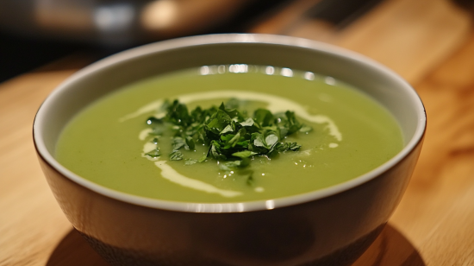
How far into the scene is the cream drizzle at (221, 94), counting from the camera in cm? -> ~34.8 cm
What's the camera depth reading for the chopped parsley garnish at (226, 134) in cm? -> ~28.6 cm
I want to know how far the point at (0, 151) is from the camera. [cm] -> ~35.2 cm
